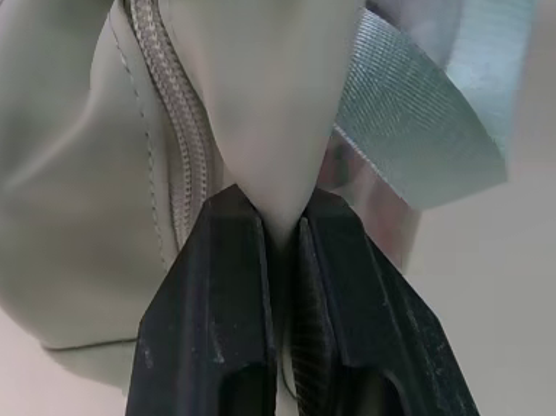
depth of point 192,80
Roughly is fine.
89 millimeters or so.

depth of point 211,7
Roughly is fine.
82 millimeters or so.

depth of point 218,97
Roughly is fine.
84 millimeters or so.

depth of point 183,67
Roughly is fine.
90 millimeters or so.

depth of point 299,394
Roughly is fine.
78 millimeters or so.

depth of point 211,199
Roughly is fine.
84 millimeters or so.

